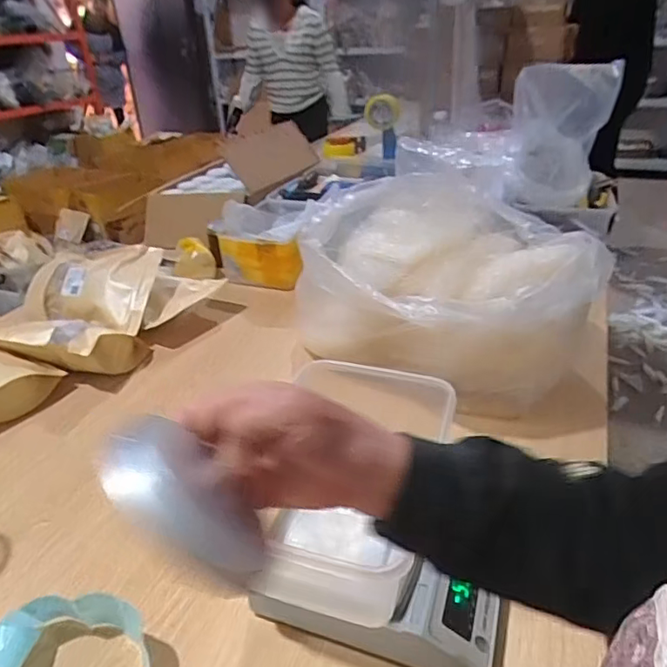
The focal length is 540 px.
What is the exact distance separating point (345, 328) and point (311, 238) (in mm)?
153

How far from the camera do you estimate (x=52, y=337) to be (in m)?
0.910

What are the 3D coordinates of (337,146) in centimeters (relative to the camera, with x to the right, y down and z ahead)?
(1.5, -73.7, 214.7)

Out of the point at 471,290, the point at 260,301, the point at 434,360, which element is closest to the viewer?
the point at 471,290

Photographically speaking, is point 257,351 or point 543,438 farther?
point 257,351

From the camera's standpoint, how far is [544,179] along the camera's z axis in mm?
1329

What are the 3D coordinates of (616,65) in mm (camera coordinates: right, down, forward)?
(603, -572, 1162)

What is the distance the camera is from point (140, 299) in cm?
105.6

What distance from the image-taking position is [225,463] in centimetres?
29.7

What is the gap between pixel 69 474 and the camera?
73.2 centimetres

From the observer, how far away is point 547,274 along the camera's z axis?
0.697 meters

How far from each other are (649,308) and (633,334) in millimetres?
237

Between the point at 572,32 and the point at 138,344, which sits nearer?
the point at 138,344

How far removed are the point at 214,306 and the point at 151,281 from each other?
5.84 inches

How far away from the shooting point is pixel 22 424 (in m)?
0.851

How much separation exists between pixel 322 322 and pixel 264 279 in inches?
16.48

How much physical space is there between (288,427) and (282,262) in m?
0.956

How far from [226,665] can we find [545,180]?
1232 mm

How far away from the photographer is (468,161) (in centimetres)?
116.8

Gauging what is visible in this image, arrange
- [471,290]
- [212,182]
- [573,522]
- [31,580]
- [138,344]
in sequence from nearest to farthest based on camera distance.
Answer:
[573,522] < [31,580] < [471,290] < [138,344] < [212,182]

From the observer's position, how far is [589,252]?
0.731m

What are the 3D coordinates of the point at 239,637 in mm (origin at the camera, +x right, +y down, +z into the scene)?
(-93, 299, 535)

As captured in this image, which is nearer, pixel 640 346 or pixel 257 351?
pixel 257 351
